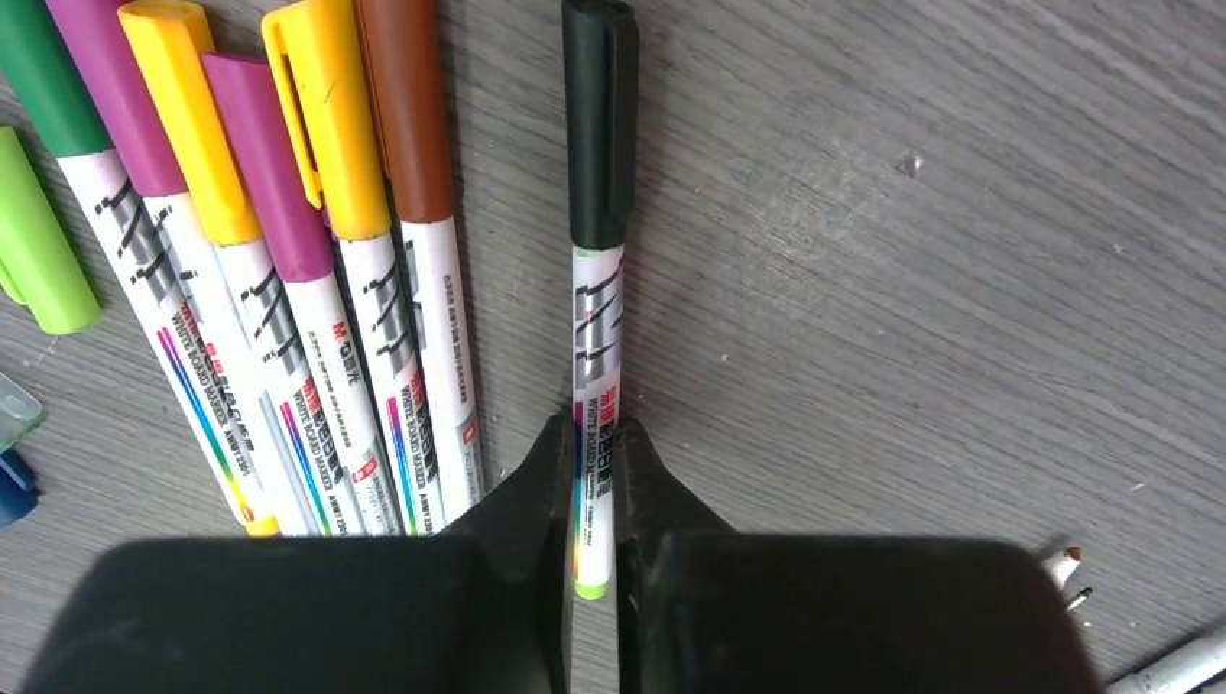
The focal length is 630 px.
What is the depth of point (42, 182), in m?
0.13
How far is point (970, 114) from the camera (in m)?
0.11
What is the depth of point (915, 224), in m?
0.12
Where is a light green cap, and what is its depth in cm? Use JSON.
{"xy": [44, 282], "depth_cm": 12.8}
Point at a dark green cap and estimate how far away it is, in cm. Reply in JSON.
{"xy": [36, 61], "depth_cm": 10.5}
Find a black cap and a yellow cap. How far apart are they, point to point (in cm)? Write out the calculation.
Black cap: at (602, 104), depth ≈ 10.2 cm
Yellow cap: at (308, 29), depth ≈ 9.9 cm
Offset across the image ≈ 4.8 cm
Depth offset = 10.2 − 9.9 = 0.3 cm
Total distance = √(offset across the image² + depth offset²) = √(4.8² + 0.3²) = 4.8 cm
